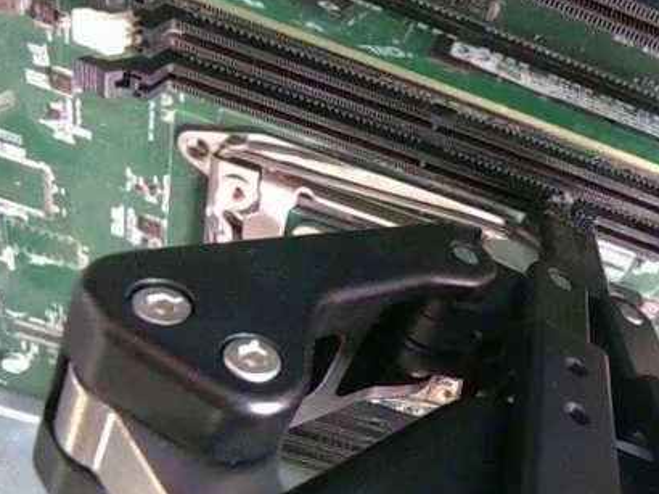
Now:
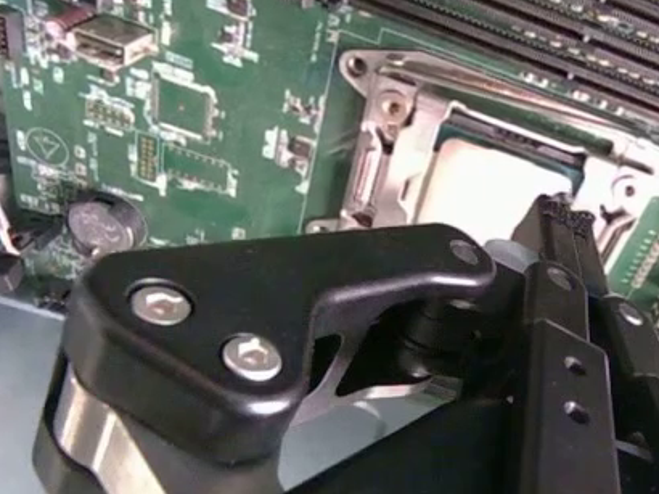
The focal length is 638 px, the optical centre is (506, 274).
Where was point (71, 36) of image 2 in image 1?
out of view
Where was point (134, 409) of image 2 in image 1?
on the gripper
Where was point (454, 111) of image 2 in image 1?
[302, 198]
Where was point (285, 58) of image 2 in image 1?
[120, 136]
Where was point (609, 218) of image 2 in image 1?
hidden
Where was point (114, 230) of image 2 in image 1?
out of view
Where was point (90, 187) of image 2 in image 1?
out of view
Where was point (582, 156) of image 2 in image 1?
hidden
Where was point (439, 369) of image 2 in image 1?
on the gripper
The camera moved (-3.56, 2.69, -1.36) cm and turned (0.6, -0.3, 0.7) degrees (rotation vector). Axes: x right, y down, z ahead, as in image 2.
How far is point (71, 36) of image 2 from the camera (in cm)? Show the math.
Same point in image 1: out of view, so can't triangulate
Estimated depth ≈ 15.7 cm
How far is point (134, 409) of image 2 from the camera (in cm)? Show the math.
Same point in image 1: it moves with the camera, so can't triangulate
Estimated depth ≈ 6.9 cm
